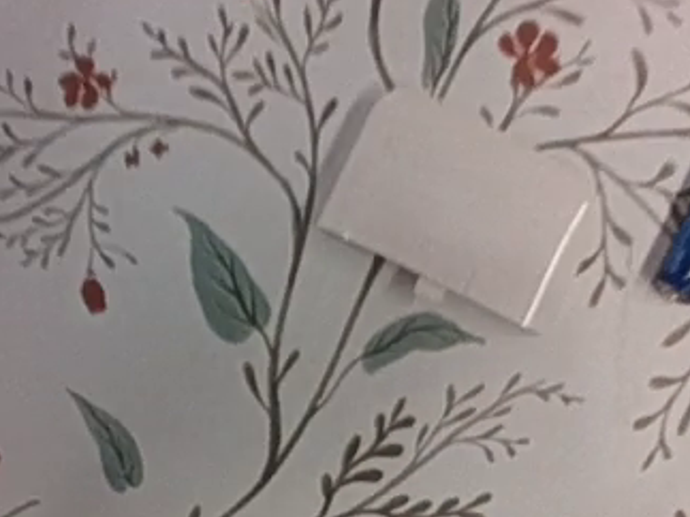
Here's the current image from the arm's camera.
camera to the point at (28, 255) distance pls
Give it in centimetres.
Close to 15.9 cm.
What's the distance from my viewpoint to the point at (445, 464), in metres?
It's roughly 0.158 m from the lens.
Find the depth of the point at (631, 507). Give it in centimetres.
Looks like 15.8 cm.
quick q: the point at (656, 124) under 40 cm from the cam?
yes
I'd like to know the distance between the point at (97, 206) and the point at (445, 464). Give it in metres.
I get 0.099 m.
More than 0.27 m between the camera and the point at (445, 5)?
no
